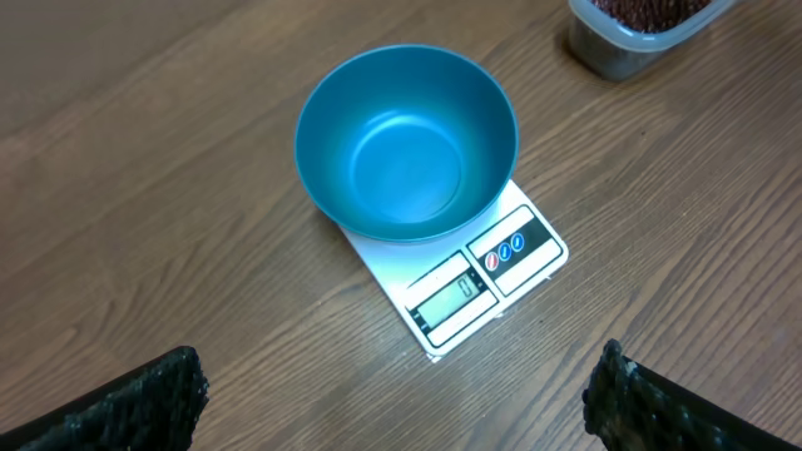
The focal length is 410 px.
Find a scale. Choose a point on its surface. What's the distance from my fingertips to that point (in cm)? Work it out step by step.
Where the fingertips would meet: at (398, 370), depth ~ 9.5 cm
Scale: at (453, 279), depth ~ 34.9 cm
Ahead = object depth - fingertip depth = 34.9 - 9.5 = 25.4 cm
Right of the fingertips ~ 4.4 cm
Down from the fingertips ~ 1.2 cm
Total distance = sqrt(ahead**2 + right**2 + down**2) = sqrt(25.4**2 + 4.4**2 + 1.2**2) = 25.8 cm
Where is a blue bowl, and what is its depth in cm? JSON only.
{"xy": [407, 130], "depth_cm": 38.2}
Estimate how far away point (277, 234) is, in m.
0.39
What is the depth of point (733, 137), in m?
0.40
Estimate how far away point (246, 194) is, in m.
0.41
